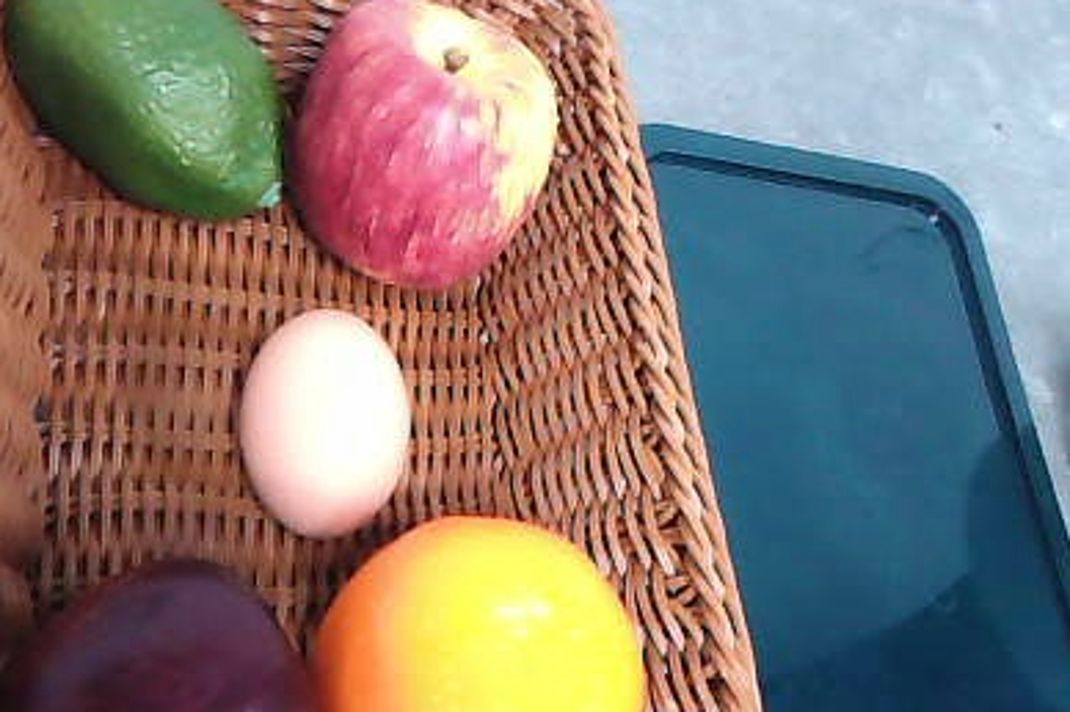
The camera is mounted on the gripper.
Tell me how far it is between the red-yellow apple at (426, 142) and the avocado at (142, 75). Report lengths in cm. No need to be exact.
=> around 7 cm
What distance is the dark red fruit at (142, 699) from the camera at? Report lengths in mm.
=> around 242 mm
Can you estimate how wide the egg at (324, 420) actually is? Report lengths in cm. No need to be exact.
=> around 4 cm
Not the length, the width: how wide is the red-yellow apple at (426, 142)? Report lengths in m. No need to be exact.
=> around 0.07 m
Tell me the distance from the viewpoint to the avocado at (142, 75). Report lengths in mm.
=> around 316 mm
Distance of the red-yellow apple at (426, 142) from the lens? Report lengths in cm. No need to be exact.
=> around 32 cm
